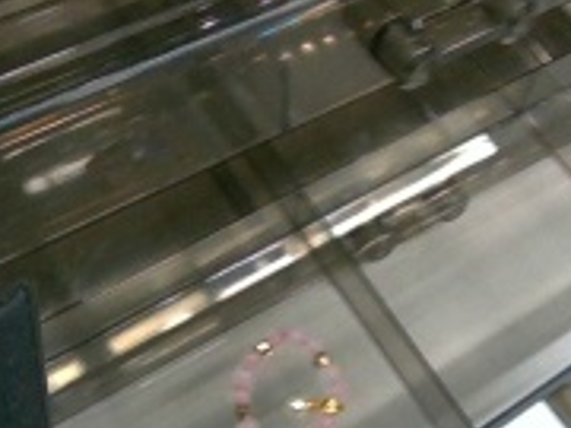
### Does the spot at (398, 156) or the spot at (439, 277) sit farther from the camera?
The spot at (439, 277).

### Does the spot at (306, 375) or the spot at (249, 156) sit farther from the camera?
The spot at (306, 375).

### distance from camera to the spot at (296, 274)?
~20.2 centimeters.

